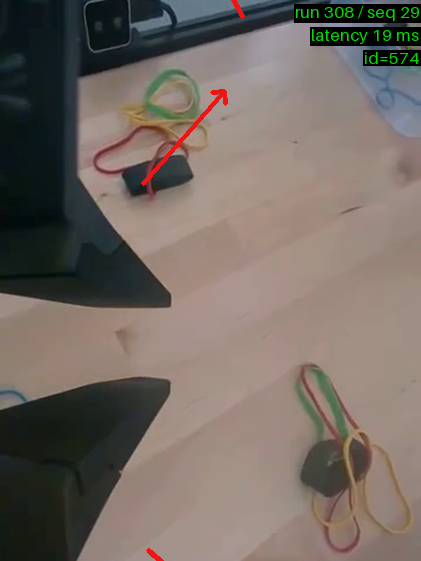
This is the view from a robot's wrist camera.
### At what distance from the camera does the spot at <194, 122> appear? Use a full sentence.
The z-distance from the camera to the spot at <194, 122> is 0.374 m.

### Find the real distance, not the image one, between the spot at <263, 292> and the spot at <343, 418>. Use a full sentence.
A straight line from the spot at <263, 292> to the spot at <343, 418> would be 0.123 m long.

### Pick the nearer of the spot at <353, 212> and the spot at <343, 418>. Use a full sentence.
Between the spot at <353, 212> and the spot at <343, 418>, the lens is nearest to the spot at <343, 418>.

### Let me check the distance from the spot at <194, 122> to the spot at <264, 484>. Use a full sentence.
The 3D distance between the spot at <194, 122> and the spot at <264, 484> comes to 0.325 m.

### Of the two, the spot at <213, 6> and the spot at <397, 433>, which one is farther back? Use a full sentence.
Between the spot at <213, 6> and the spot at <397, 433>, the greater distance from the camera belongs to the spot at <213, 6>.

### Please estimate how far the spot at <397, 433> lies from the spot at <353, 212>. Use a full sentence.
The straight-line distance between the spot at <397, 433> and the spot at <353, 212> is 0.207 m.

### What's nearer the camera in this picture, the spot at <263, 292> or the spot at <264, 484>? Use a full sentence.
Comparing how far the spot at <263, 292> and the spot at <264, 484> are from the camera, the nearer is the spot at <264, 484>.

